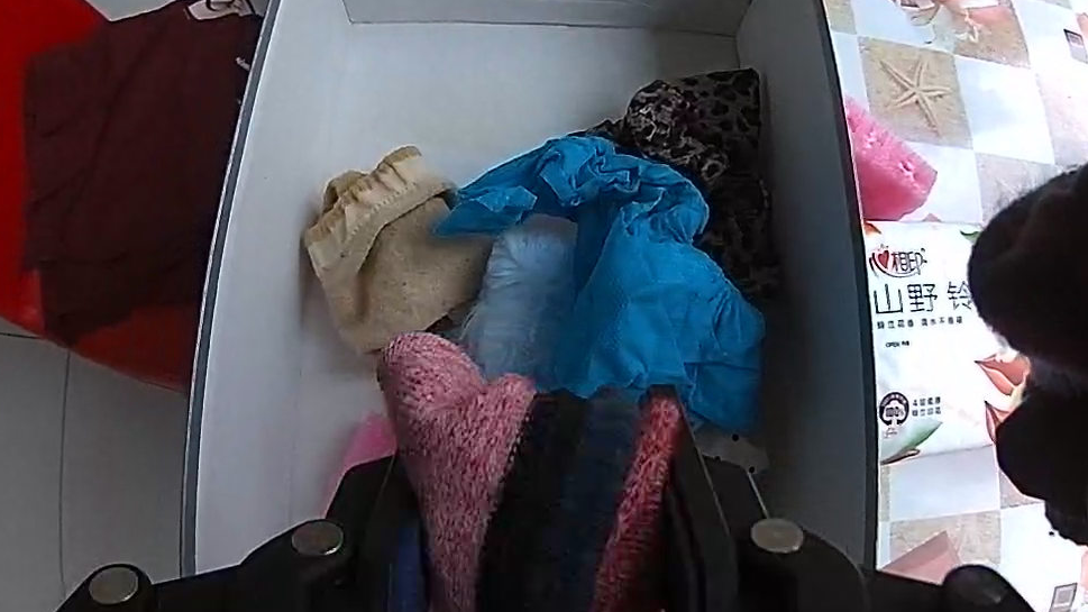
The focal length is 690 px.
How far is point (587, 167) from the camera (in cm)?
23.9
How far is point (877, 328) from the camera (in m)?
0.226
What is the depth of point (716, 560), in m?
0.076
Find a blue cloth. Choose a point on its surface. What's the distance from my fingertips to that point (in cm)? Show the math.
Where the fingertips would meet: at (542, 414), depth ≈ 13.1 cm
Blue cloth: at (657, 317), depth ≈ 21.4 cm
Ahead = object depth - fingertip depth = 21.4 - 13.1 = 8.3 cm
Right of the fingertips ≈ 3.6 cm
Down from the fingertips ≈ -0.9 cm
Distance = sqrt(ahead^2 + right^2 + down^2) = sqrt(8.3^2 + 3.6^2 + (-0.9)^2) = 9.1 cm
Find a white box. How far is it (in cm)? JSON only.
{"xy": [469, 17], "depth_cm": 32.7}
